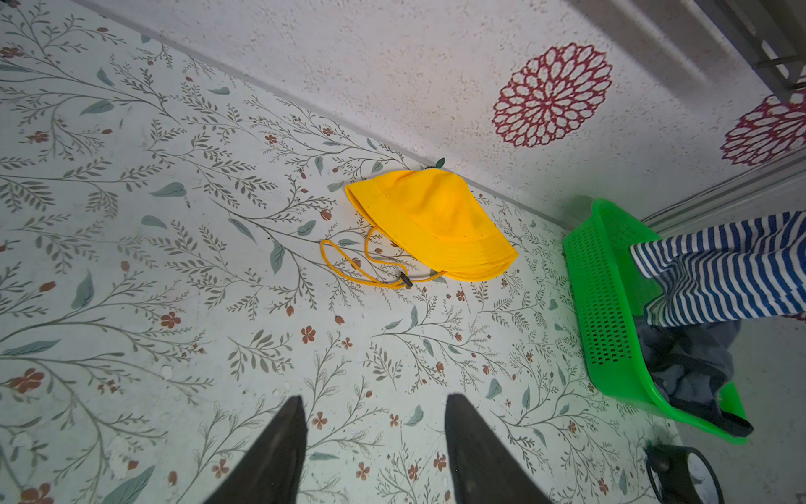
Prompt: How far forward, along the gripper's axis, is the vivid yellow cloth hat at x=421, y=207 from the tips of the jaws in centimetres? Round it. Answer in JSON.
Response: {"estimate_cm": 35}

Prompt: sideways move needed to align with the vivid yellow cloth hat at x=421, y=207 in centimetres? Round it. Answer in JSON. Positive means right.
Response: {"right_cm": 7}

